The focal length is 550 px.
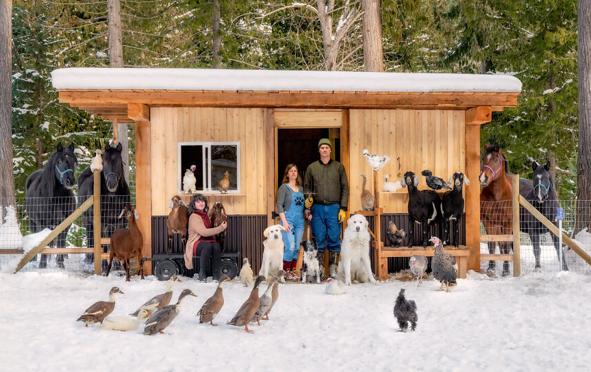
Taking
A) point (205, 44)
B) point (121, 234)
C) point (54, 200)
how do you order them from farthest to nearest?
point (205, 44) → point (54, 200) → point (121, 234)

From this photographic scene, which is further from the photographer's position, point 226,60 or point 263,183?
point 226,60

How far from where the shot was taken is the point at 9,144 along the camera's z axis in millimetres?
12529

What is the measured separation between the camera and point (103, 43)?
1804 cm

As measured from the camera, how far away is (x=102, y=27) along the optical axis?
56.4 feet

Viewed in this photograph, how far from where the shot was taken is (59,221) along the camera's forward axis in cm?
995

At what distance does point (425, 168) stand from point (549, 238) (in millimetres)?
3040

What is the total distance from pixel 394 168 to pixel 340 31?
788 cm

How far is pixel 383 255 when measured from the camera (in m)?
8.39

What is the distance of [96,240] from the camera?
28.5 feet

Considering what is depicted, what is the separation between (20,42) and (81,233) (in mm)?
5865

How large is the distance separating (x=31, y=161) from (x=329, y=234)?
11.7 meters

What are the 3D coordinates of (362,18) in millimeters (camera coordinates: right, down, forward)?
(1721, -4300, 13995)

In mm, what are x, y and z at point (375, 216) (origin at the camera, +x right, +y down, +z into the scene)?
(1266, 487, 8621)

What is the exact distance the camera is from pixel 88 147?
18382mm

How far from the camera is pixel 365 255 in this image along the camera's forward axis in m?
8.02

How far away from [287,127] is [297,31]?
9985 millimetres

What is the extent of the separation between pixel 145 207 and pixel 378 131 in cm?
394

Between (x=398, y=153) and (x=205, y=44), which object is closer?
(x=398, y=153)

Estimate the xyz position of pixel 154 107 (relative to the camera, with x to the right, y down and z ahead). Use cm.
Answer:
(-225, -124, 870)

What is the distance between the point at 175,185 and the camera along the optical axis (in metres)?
8.69

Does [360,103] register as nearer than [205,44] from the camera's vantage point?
Yes

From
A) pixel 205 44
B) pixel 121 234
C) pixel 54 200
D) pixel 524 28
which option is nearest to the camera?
pixel 121 234
